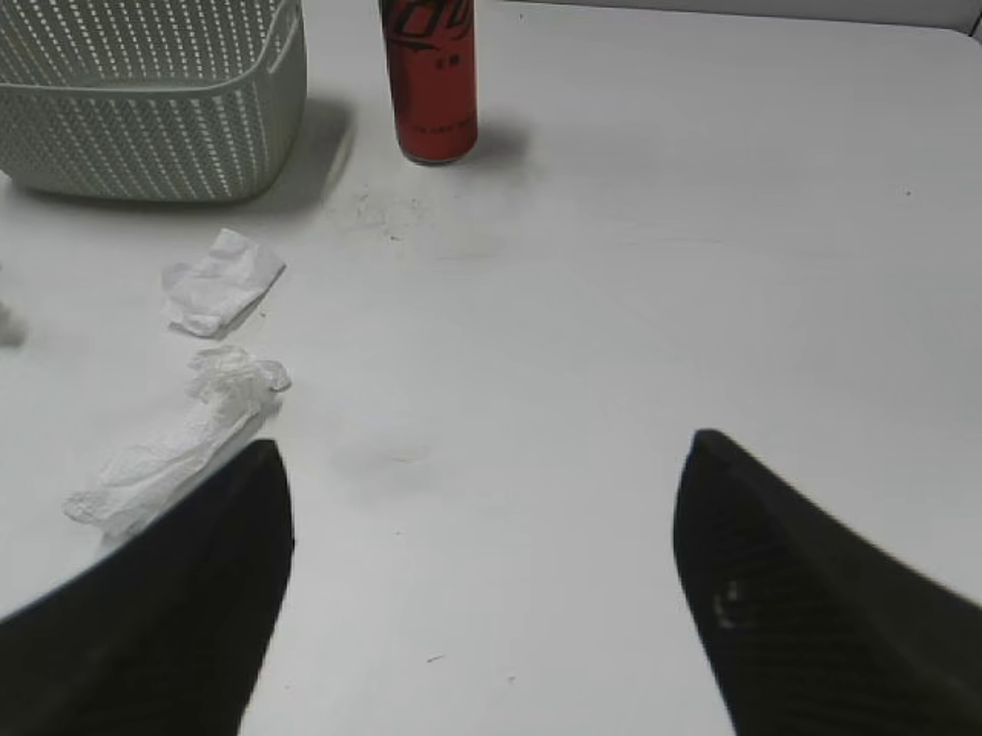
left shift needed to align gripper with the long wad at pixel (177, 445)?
yes
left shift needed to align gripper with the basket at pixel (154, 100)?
yes
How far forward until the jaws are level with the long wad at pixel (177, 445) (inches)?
That'd be 7.9 inches.
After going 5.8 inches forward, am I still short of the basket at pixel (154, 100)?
yes
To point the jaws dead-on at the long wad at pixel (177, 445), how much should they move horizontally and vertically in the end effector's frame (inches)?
Move the gripper 5.5 inches left and 4.5 inches down.
